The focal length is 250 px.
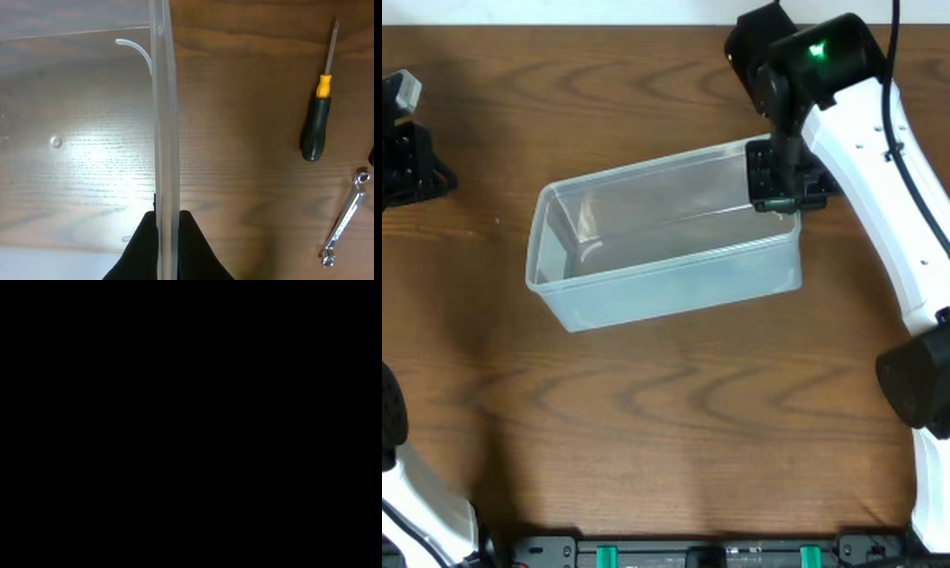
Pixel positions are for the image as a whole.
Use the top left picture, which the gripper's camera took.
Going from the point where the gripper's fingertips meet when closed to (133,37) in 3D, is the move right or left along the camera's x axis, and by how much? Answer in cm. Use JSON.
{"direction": "left", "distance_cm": 4.1}

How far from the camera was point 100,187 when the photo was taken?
0.288 meters

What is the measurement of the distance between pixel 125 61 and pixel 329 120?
24.0 centimetres

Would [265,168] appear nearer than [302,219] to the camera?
Yes

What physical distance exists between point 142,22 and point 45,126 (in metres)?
0.142

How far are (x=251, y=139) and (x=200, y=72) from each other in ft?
0.328

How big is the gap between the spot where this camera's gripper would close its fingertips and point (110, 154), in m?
0.196

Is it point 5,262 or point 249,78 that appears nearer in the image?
point 249,78

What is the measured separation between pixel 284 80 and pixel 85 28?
0.206 meters

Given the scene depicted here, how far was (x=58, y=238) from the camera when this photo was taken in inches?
12.12

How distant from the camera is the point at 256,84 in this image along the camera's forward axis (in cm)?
27.2

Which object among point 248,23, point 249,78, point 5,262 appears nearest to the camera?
point 248,23

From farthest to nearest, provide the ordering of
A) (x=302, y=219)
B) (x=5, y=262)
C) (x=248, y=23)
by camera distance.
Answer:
(x=302, y=219) → (x=5, y=262) → (x=248, y=23)

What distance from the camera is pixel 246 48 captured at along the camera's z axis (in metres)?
0.254

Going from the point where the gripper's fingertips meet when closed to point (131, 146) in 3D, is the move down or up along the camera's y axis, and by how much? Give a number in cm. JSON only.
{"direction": "up", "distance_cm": 2.7}

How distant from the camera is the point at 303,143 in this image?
30.4 centimetres

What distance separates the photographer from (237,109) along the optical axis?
280 millimetres

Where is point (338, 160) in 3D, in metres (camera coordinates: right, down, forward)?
(0.190, 0.026, 0.335)

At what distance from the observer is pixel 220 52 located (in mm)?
251

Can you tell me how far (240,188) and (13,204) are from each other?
0.900 feet

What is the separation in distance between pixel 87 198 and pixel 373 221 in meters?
0.407

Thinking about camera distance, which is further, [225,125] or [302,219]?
[302,219]

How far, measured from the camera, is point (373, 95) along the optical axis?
0.996 ft

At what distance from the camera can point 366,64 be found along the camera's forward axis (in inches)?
11.25

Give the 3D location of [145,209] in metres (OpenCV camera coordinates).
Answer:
(-0.051, 0.086, 0.312)

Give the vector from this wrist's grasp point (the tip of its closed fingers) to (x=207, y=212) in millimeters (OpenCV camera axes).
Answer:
(35, 60, 238)

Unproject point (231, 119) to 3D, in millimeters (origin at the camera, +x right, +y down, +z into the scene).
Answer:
(49, -23, 283)
